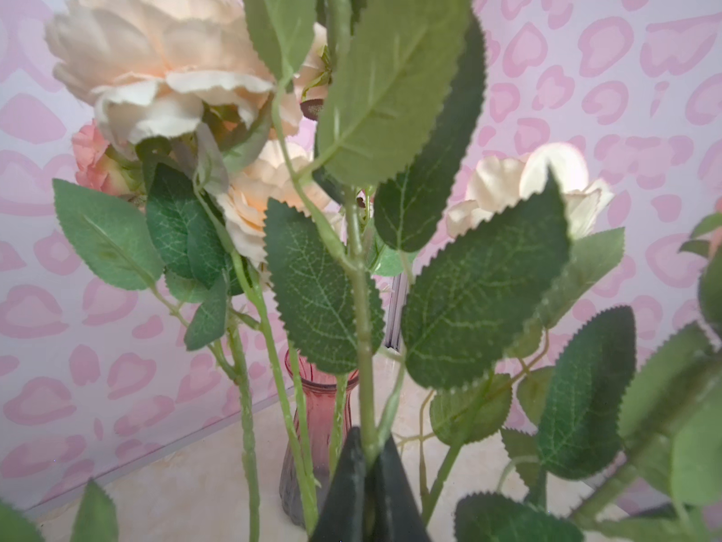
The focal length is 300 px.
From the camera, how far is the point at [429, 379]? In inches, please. about 3.1 inches
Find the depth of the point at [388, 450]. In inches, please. about 3.1 inches
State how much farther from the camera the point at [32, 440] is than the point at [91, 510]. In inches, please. about 11.3 inches
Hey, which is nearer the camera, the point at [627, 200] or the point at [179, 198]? the point at [179, 198]
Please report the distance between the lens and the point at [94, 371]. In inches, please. about 16.2 inches
